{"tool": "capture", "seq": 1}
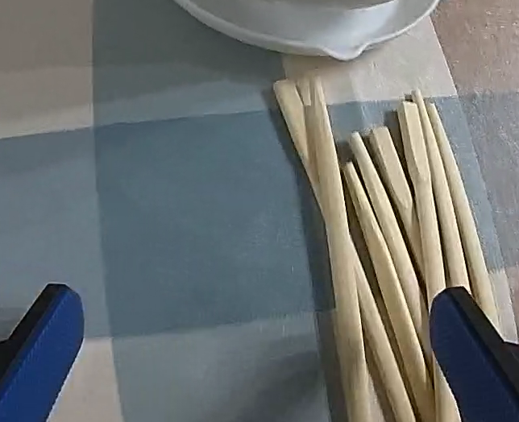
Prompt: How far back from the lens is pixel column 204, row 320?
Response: Roughly 13.6 centimetres from the viewpoint.

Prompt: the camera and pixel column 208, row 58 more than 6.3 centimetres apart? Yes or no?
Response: yes

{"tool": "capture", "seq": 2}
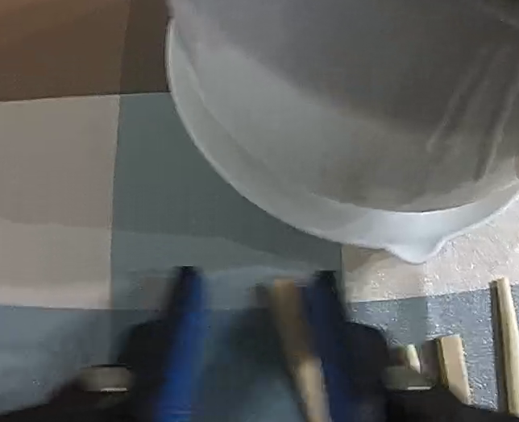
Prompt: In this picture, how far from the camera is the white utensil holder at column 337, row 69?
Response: The camera is 5.5 centimetres from the white utensil holder at column 337, row 69.

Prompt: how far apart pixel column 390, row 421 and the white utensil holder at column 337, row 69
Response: Approximately 5.7 centimetres.

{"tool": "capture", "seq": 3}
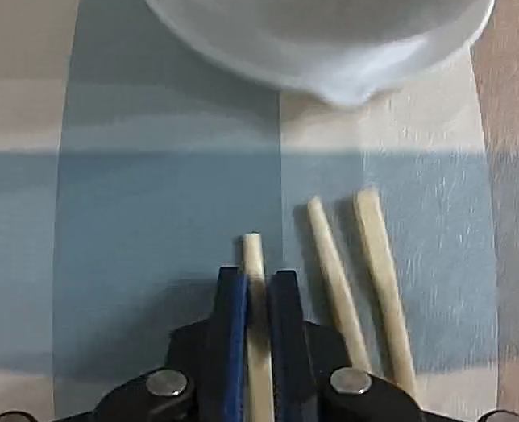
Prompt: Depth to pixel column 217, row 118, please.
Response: Somewhere near 13.7 centimetres.

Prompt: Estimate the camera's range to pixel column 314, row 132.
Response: Looks like 13.7 centimetres.

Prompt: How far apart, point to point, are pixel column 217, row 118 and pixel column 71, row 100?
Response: 4.4 centimetres

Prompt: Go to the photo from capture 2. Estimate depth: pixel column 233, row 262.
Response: 13.2 centimetres or so.

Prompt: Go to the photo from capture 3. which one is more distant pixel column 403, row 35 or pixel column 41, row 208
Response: Pixel column 41, row 208 is further away.

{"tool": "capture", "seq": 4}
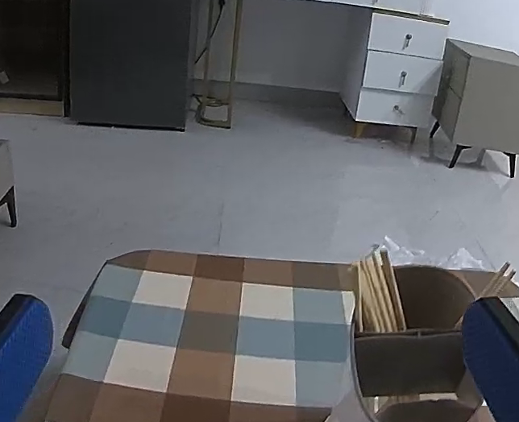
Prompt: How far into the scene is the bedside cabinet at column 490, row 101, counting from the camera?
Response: Around 178.4 centimetres.

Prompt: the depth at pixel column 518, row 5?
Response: I'd estimate 220.0 centimetres.

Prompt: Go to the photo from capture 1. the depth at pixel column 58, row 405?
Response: Roughly 12.4 centimetres.

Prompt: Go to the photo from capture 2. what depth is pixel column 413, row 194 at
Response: That's 8.9 centimetres.

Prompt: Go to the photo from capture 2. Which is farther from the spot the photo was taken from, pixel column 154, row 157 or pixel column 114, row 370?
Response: That's pixel column 154, row 157.

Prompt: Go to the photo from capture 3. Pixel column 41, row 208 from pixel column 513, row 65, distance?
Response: Close to 15.4 centimetres.

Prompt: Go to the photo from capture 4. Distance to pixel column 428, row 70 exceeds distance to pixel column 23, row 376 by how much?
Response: 184.7 centimetres behind.

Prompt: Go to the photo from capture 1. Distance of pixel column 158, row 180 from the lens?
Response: It's about 14.4 centimetres away.

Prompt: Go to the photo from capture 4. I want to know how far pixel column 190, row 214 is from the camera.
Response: Around 142.9 centimetres.

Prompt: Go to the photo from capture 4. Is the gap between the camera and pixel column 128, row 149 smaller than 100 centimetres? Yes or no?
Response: no

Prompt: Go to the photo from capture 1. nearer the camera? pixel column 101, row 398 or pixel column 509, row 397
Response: That's pixel column 509, row 397.

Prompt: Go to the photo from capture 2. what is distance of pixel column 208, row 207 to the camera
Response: Depth: 13.6 centimetres.

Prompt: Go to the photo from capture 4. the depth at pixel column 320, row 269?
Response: 66.5 centimetres from the camera.

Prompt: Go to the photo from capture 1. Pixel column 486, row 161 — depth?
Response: Pixel column 486, row 161 sits about 16.2 centimetres away.

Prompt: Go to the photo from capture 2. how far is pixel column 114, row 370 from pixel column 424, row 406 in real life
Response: Close to 5.4 centimetres.

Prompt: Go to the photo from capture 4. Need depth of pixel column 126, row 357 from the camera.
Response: Its depth is about 48.8 centimetres.

